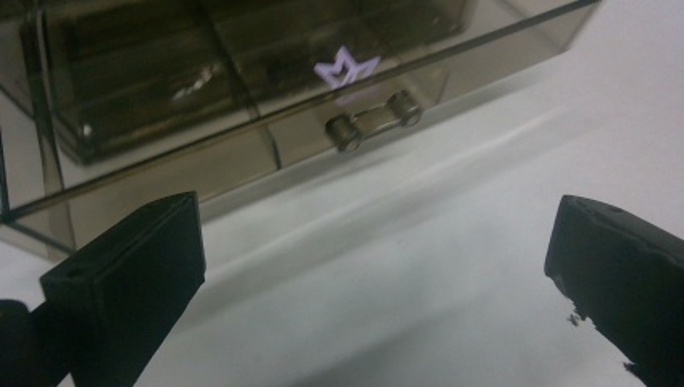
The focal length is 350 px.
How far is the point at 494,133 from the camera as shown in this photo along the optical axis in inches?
7.20

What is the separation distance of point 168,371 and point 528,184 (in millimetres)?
172

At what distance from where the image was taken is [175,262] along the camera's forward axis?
75 millimetres

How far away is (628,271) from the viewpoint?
6.6 cm

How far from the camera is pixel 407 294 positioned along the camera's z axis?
0.140 meters

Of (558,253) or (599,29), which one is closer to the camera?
(558,253)

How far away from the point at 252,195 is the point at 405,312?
0.085 m

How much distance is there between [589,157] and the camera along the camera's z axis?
17.5 centimetres

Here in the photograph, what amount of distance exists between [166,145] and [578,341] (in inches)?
7.97

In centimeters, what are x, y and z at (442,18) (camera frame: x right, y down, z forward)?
(6.1, -10.6, 21.1)

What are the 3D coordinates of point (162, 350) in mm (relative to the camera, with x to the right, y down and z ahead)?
(-67, 58, 130)

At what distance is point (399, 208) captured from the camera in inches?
6.30

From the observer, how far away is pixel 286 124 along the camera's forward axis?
11.6cm

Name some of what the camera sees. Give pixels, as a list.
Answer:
- pale crown-like logo (346,66)

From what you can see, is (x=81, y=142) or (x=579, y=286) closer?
(x=579, y=286)

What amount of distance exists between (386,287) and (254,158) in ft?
0.238

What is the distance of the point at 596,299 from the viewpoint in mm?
74

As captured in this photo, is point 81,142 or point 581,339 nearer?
point 581,339
